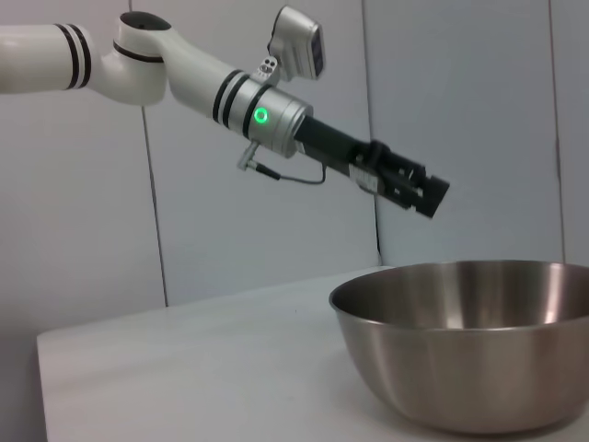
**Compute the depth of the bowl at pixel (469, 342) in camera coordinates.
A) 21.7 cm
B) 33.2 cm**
B) 33.2 cm

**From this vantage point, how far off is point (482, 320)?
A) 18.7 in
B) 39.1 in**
A) 18.7 in

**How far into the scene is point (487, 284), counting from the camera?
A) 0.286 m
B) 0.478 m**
B) 0.478 m

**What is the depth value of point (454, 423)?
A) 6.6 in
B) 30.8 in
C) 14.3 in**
C) 14.3 in

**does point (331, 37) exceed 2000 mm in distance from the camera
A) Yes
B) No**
B) No

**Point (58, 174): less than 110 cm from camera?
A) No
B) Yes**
B) Yes

